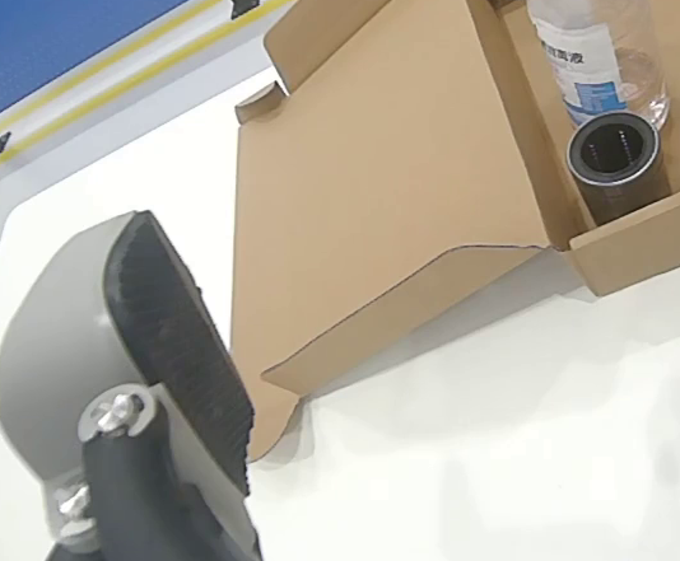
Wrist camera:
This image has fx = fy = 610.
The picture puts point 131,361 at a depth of 10.5 centimeters.
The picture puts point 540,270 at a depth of 37.3 centimeters.
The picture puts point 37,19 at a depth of 274.2 centimeters.
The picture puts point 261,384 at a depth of 44.6 centimeters.
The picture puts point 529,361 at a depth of 35.6 centimeters.
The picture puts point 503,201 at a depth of 33.6 centimeters.
